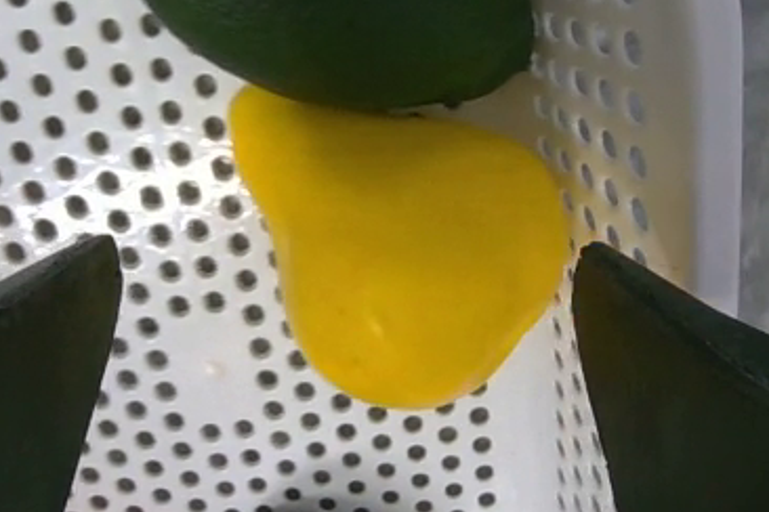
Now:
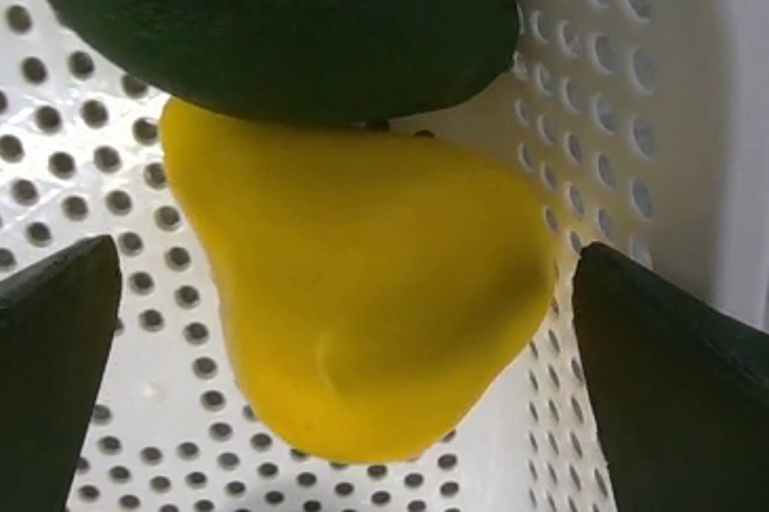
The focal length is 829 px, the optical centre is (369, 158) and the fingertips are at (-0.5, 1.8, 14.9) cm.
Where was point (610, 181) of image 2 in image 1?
[612, 152]
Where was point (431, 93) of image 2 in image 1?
[460, 80]
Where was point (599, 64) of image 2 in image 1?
[599, 50]
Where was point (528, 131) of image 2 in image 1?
[546, 122]
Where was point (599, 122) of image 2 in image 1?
[601, 102]
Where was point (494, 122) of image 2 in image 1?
[517, 115]
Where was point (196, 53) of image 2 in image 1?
[266, 38]
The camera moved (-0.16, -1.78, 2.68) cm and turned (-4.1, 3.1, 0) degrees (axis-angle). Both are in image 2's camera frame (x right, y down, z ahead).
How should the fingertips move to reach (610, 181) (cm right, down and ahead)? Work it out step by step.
Match in image 1: (612, 152)
Lens distortion: small
Corrected for the turn = (612, 152) rotated by (4.1, -3.1, 0) degrees = (565, 93)
Disparity in y = 93 - 181 = -88 px
Pixels from centre = 93 - 158 = -65 px
Depth = (focal length × move down - pixels from centre × move ahead) / disparity = (829 × (-1.78) - (-65) × 2.68) / (-88) = (-1475.62 - (-174.2)) / (-88) = -1301.42 / (-88) = 14.8 cm
Right of the camera = (x - centre x) × depth / focal length = (610 - 369) × 14.8 / 829 = 4.3 cm
Down from the camera = (y - centre y) × depth / focal length = (181 - 158) × 14.8 / 829 = 0.4 cm
Offset = (right, down, depth) - fingertips = (4.3, 0.4, 14.8) - (-0.5, 1.8, 14.9) = (4.8, -1.4, -0.1) cm
Between the fingers? maybe
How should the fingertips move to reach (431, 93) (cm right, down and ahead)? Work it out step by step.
Match in image 1: (460, 80)
Lens distortion: small
Corrected for the turn = (460, 80) rotated by (4.1, -3.1, 0) degrees = (415, 20)
Disparity in y = 20 - 93 = -73 px
Pixels from centre = 20 - 158 = -138 px
Depth = (focal length × move down - pixels from centre × move ahead) / disparity = (829 × (-1.78) - (-138) × 2.68) / (-73) = (-1475.62 - (-369.84)) / (-73) = -1105.78 / (-73) = 15.1 cm
Right of the camera = (x - centre x) × depth / focal length = (431 - 369) × 15.1 / 829 = 1.1 cm
Down from the camera = (y - centre y) × depth / focal length = (93 - 158) × 15.1 / 829 = -1.2 cm
Offset = (right, down, depth) - fingertips = (1.1, -1.2, 15.1) - (-0.5, 1.8, 14.9) = (1.6, -3.0, 0.2) cm
Between the fingers? no
